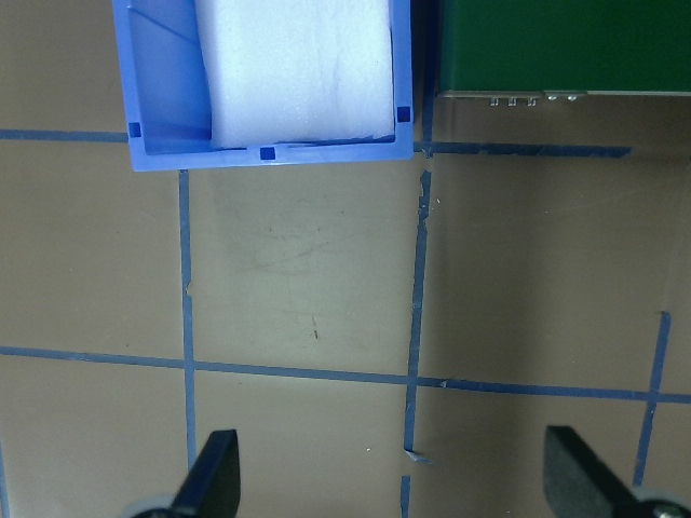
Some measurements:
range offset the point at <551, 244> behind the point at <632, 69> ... 10.3 centimetres
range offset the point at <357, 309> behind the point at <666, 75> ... 13.7 centimetres
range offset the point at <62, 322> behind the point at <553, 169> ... 8.2 centimetres
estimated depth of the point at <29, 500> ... 60.0 centimetres
